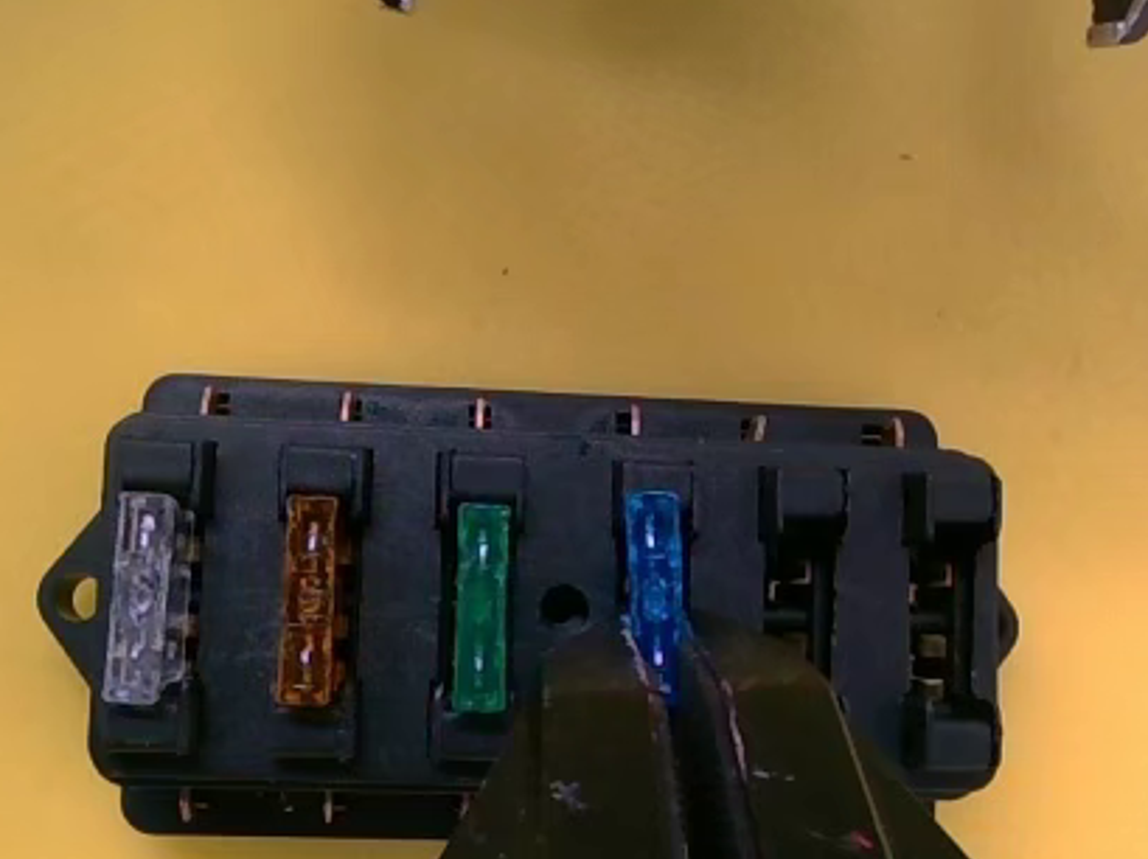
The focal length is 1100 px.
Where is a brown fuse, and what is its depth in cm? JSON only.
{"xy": [312, 602], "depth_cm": 10.8}
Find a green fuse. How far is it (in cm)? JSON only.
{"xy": [481, 607], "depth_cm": 10.8}
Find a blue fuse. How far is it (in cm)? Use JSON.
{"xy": [649, 582], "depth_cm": 10.7}
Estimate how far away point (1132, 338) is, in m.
0.14
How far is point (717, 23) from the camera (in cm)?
14.2
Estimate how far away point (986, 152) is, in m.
0.14
